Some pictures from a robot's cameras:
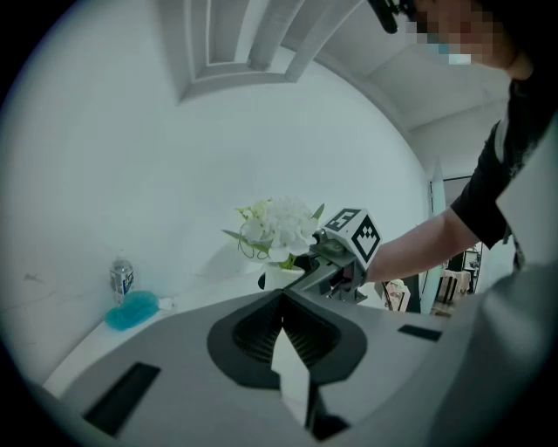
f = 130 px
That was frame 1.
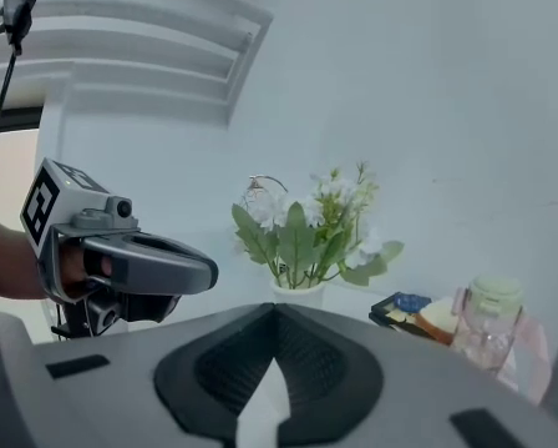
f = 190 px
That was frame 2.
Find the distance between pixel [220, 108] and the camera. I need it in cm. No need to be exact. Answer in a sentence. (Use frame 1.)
The camera sees pixel [220, 108] at a depth of 44 centimeters.
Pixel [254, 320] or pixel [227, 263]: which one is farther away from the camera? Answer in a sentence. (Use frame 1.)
Seen from the camera, of pixel [254, 320] and pixel [227, 263] the further one is pixel [227, 263].
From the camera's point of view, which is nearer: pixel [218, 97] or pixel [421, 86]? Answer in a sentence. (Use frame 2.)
In the depth comparison of pixel [218, 97] and pixel [421, 86], the closer one is pixel [421, 86].
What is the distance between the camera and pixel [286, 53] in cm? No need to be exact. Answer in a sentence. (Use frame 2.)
Judging by eye, pixel [286, 53] is 63 centimeters from the camera.
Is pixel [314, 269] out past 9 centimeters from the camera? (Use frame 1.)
Yes
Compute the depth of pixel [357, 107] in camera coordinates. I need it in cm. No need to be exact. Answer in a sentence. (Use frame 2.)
The distance from the camera to pixel [357, 107] is 47 centimeters.
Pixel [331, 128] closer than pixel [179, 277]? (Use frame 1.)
No
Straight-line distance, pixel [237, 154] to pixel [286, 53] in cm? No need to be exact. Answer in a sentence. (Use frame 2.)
Pixel [286, 53] lies at a distance from pixel [237, 154] of about 58 centimeters.
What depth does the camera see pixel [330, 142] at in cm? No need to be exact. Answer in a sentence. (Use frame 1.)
The distance between the camera and pixel [330, 142] comes out to 64 centimeters.
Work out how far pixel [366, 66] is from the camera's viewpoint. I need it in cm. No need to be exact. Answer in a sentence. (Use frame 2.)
Pixel [366, 66] sits 42 centimeters from the camera.
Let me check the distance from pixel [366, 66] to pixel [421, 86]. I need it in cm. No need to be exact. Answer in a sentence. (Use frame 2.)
distance from pixel [366, 66] to pixel [421, 86] is roughly 18 centimeters
